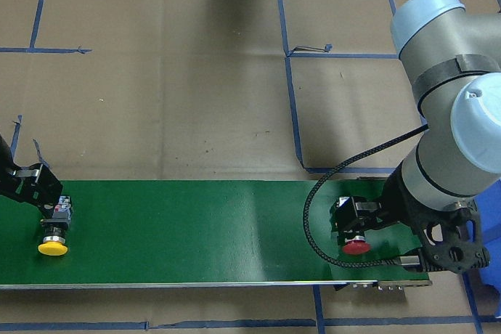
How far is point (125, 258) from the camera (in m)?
0.715
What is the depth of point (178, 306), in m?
0.748
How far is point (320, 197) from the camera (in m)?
0.774
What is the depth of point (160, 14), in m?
1.021
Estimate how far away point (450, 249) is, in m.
0.516
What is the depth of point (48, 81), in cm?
93.6
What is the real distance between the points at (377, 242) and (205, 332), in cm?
28.4
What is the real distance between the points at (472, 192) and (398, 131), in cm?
44.2
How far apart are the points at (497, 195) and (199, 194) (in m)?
0.444
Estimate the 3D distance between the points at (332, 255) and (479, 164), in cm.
34.7
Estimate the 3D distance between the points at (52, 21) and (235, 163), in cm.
45.6
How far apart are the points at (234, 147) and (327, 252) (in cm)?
23.9
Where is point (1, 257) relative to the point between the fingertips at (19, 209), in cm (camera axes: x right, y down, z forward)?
-3.5, 7.3, 2.6
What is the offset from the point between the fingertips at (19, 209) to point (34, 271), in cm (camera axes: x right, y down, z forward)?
1.6, 8.9, 1.4
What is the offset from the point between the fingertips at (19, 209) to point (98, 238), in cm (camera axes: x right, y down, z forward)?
9.8, 5.2, 4.5
